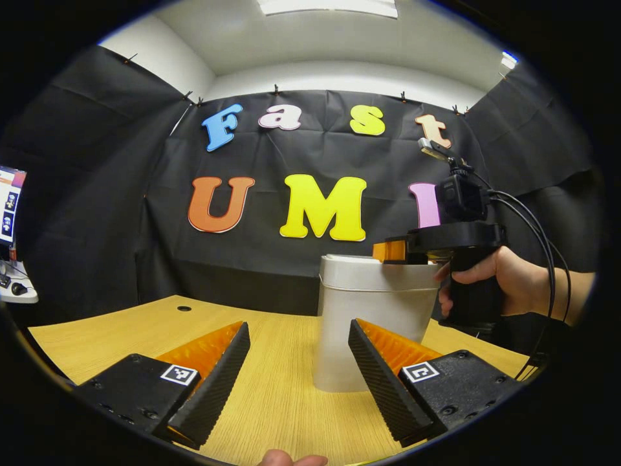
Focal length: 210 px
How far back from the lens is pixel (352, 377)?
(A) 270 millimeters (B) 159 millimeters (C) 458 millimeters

(A) 270 millimeters

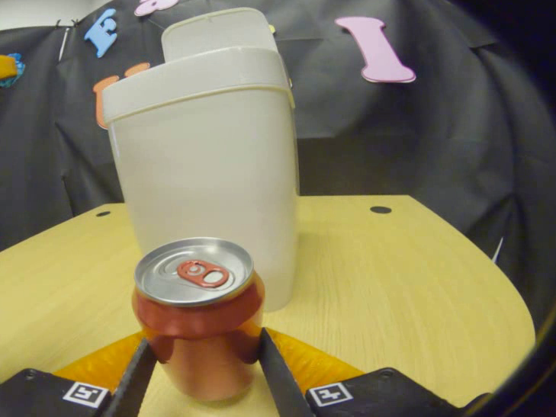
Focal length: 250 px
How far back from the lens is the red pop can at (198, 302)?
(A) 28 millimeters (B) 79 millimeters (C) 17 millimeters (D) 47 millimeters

(B) 79 millimeters

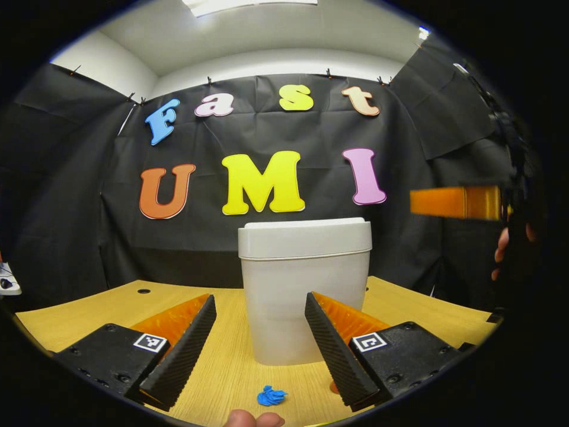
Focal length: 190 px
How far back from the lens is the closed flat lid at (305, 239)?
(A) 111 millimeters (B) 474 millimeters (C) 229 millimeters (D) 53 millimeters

(C) 229 millimeters

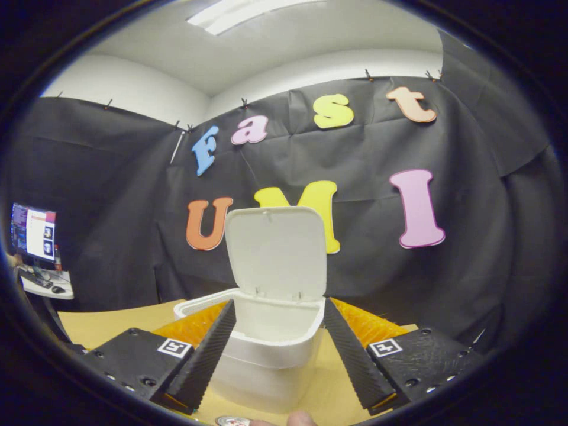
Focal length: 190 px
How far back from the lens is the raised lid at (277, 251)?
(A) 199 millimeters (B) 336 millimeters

(B) 336 millimeters

